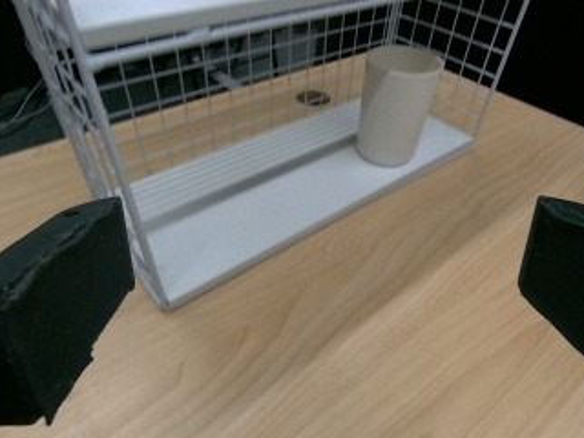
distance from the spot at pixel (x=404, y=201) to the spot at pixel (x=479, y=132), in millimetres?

150 millimetres

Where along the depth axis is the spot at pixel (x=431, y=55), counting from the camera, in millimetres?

382 millimetres

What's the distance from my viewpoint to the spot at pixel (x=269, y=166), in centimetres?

41.1 centimetres

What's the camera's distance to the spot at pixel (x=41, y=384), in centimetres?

6.3 centimetres

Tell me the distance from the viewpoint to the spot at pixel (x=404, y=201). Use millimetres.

403 millimetres

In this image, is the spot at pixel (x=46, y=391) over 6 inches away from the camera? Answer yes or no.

no

